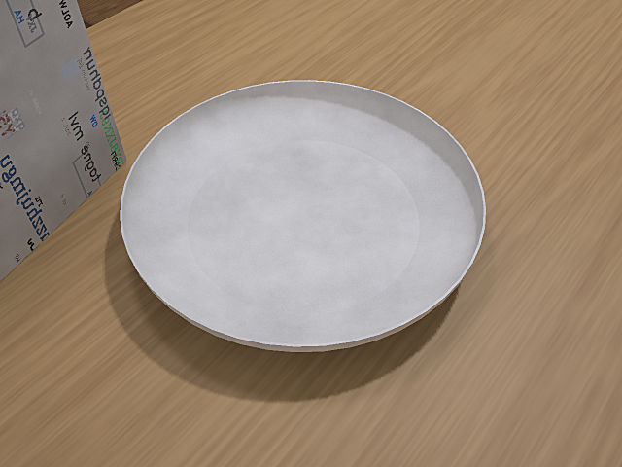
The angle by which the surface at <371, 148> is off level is 18°.
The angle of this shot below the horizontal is 50°.
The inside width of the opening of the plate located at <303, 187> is 25 centimetres.
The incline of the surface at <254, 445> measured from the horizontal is 0°.
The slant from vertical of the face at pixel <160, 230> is 66°.
